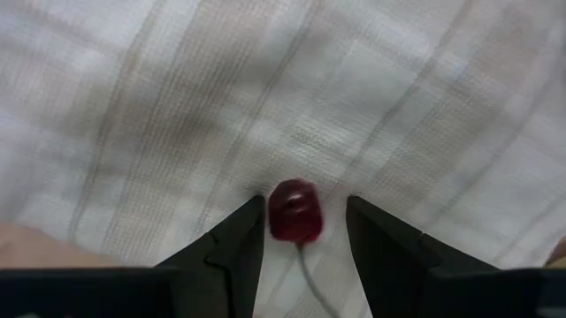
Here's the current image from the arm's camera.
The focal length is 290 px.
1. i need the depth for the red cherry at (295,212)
9.5 centimetres
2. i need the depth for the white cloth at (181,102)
8.7 centimetres
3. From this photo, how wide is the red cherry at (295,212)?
1.7 centimetres
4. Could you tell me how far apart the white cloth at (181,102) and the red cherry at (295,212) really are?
5.0 centimetres
